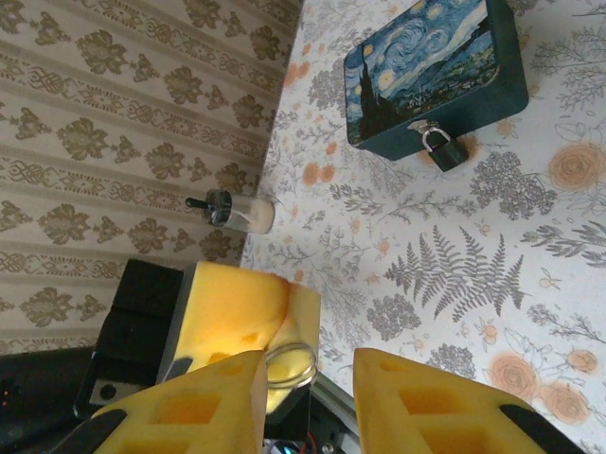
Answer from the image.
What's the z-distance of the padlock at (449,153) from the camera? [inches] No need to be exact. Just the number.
15
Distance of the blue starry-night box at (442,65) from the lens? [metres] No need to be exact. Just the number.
0.35
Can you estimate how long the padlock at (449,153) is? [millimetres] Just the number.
50
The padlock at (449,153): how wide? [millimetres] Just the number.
29
